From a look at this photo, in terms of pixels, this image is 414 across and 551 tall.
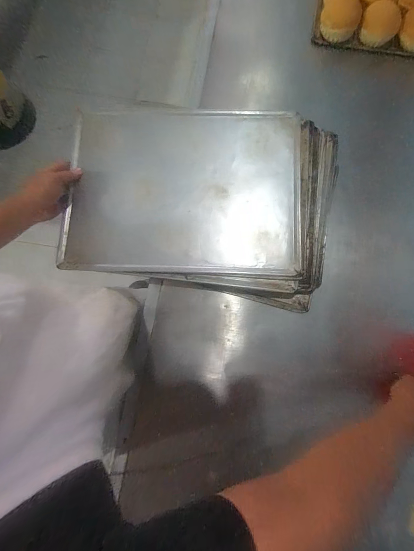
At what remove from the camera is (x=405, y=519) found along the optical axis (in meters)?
0.47

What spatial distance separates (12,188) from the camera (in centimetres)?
52.3

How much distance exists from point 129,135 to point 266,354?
1.715 feet

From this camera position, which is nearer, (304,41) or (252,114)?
(252,114)

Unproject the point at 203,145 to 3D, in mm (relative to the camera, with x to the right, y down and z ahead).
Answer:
(-3, -270, 519)

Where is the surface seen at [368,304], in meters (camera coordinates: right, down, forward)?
(0.334, 0.057, 0.515)

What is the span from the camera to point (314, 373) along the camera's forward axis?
507 millimetres

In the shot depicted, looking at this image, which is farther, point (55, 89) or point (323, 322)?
point (55, 89)

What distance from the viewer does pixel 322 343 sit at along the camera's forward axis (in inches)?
19.80

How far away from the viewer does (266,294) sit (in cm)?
53.4

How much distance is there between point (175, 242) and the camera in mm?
517

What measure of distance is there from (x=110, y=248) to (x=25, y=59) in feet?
5.44

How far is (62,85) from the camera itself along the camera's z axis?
1547 mm

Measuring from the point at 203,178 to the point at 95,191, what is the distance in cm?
21.2

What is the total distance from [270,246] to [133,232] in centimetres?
26.5

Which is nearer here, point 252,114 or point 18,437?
point 18,437

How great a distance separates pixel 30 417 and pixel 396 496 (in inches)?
23.65

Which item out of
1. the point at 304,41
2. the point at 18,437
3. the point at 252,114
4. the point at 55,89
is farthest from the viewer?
the point at 55,89

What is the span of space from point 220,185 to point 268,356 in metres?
0.35

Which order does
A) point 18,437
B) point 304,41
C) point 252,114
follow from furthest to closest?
1. point 304,41
2. point 252,114
3. point 18,437

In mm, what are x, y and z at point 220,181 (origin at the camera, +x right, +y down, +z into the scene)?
(30, -193, 514)

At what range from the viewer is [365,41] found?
1.707 ft

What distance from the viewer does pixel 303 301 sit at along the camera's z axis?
0.52 metres
